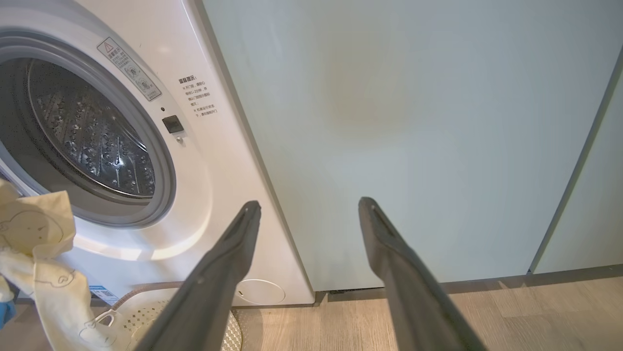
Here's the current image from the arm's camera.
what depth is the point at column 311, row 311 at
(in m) 0.551 m
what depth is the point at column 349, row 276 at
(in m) 0.465 m
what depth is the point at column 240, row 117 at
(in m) 0.296 m
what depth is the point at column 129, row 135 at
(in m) 0.379 m
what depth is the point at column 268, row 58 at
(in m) 0.254 m
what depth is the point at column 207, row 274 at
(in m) 0.068 m
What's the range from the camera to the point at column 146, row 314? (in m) 0.550 m
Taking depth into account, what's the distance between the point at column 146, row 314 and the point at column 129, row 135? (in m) 0.446 m
